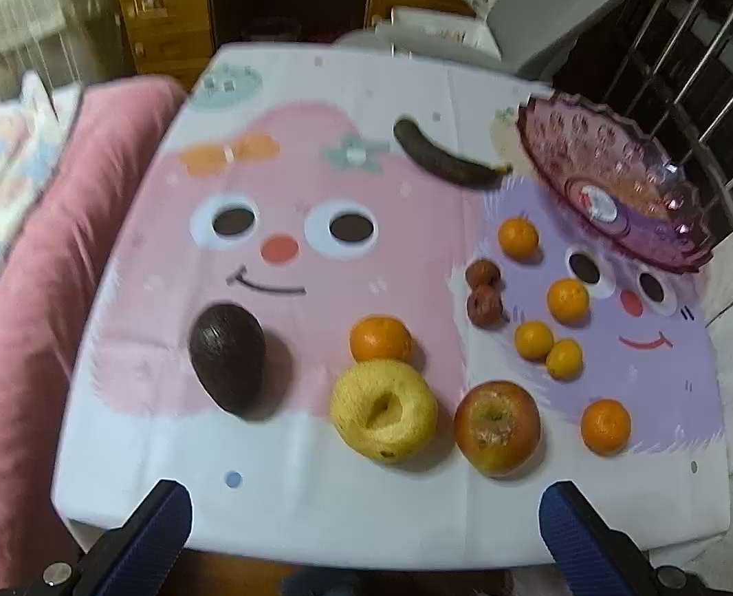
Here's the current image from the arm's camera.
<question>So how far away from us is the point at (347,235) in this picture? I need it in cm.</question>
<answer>Roughly 39.3 cm.</answer>
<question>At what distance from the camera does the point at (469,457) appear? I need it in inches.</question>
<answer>Roughly 10.9 in.</answer>
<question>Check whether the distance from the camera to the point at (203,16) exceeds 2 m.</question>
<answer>No.</answer>
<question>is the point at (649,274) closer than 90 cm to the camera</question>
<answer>Yes.</answer>
